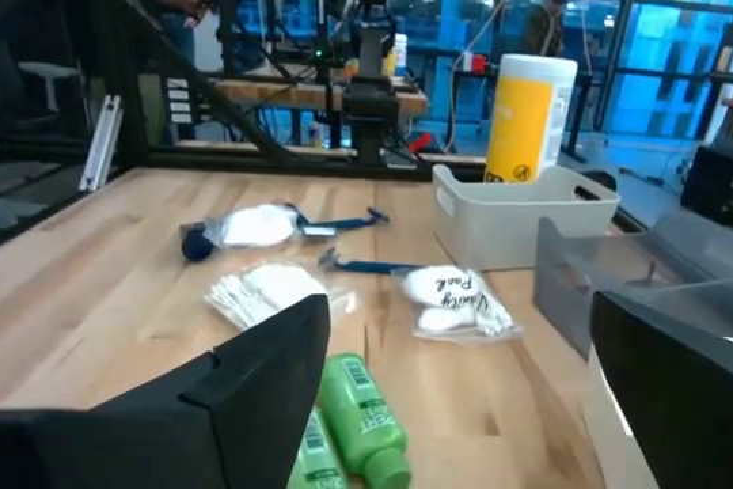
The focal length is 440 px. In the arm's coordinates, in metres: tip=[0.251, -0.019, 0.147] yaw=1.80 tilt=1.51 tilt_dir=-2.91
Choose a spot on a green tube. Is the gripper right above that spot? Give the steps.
Green tube: at (368, 433)
Where the gripper would land: below the picture
Gap right in the picture ≈ -0.037 m
Gap up in the picture ≈ 0.090 m
Picture right, in the arm's axes = (cos(yaw), sin(yaw)) = (cos(1.80), sin(1.80)) = (-0.227, 0.974)
Picture up, in the arm's axes = (-sin(yaw), cos(yaw)) = (-0.974, -0.227)
Move = gap right × picture right + gap up × picture up = -0.037 × (-0.227, 0.974) + 0.090 × (-0.974, -0.227) = (-0.079, -0.056) m
Target = tip + move = (0.251, -0.019) + (-0.079, -0.056) = (0.172, -0.075) m
Length of the move = √((-0.079)² + (-0.056)²) = 0.097 m
Lined up (within 0.02 m)? 0.097 ≥ 0.02, so no
